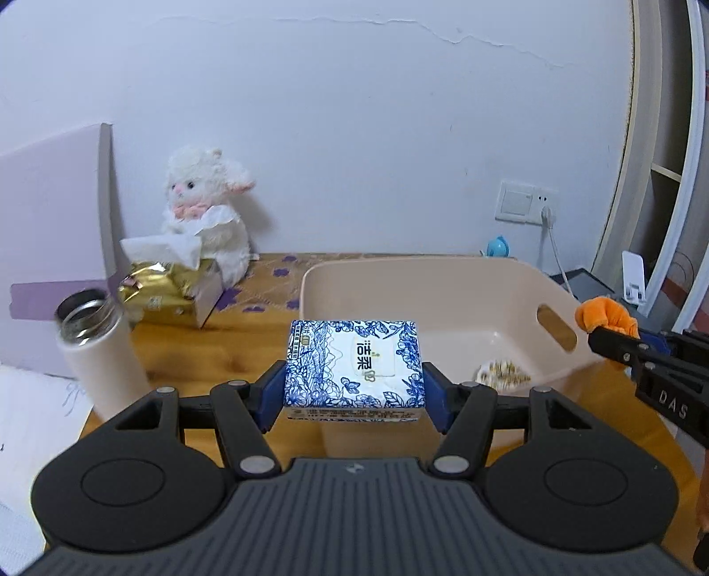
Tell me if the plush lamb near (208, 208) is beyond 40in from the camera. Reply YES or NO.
NO

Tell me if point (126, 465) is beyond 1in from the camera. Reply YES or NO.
YES

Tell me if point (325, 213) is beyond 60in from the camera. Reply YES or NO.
NO

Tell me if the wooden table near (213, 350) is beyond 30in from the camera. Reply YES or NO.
NO

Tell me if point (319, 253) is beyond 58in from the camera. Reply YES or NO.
NO

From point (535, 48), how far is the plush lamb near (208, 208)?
27.5in

